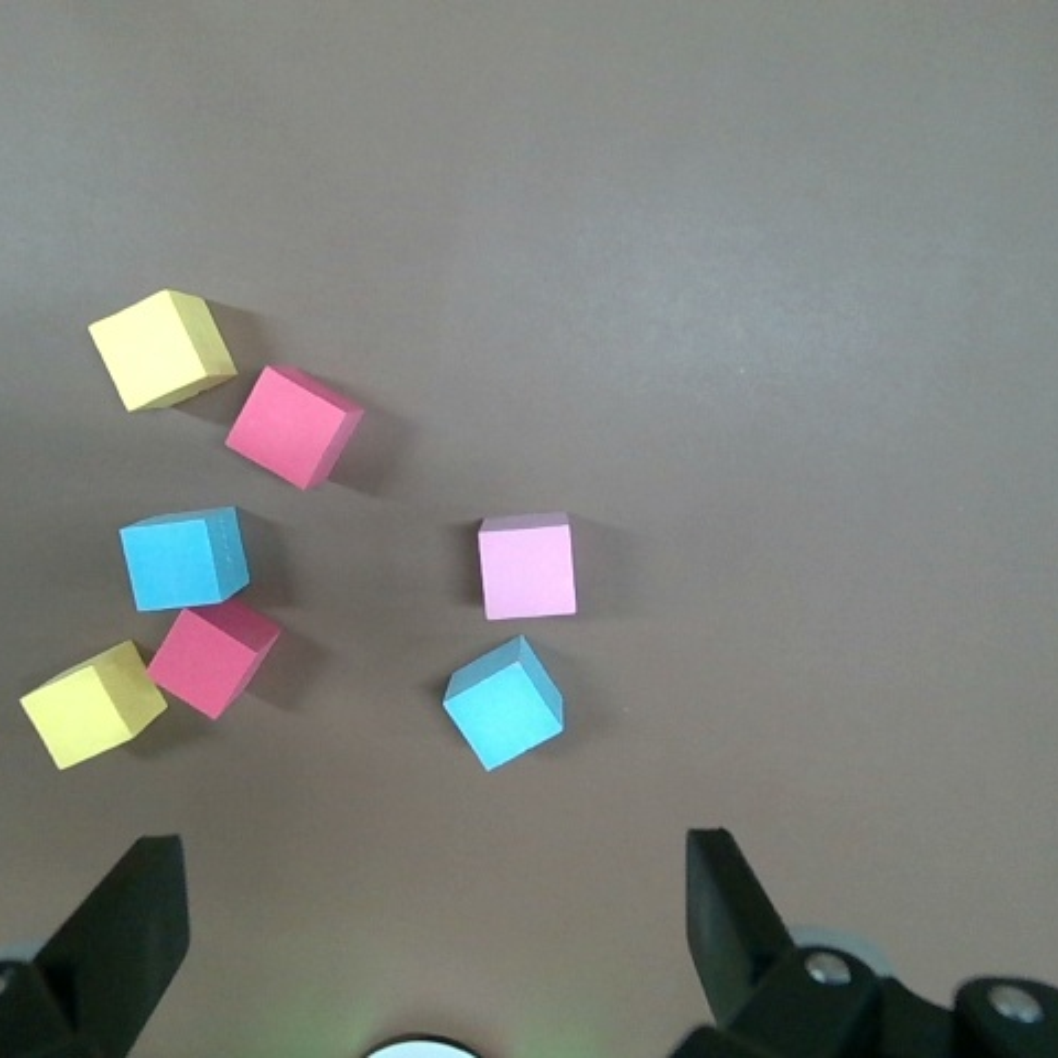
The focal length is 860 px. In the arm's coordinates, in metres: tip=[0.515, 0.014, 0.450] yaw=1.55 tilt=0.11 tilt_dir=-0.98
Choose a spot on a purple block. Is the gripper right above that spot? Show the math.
Purple block: pixel (525, 549)
Going straight down, the gripper lands at: (528, 503)
Offset right in the picture ≈ 0.000 m
Offset up in the picture ≈ -0.021 m
Picture right, in the arm's axes = (cos(yaw), sin(yaw)) = (cos(1.55), sin(1.55)) = (0.021, 1.000)
Picture up, in the arm's axes = (-sin(yaw), cos(yaw)) = (-1.000, 0.021)
Move = offset right * picture right + offset up * picture up = 0.000 * (0.021, 1.000) + (-0.021) * (-1.000, 0.021) = (0.021, 0.000) m
Target = tip + move = (0.515, 0.014) + (0.021, 0.000) = (0.536, 0.014) m
Distance to move = sqrt(0.021^2 + 0.000^2) = 0.021 m
Lined up (within 0.02 m)? 0.021 >= 0.02, so no
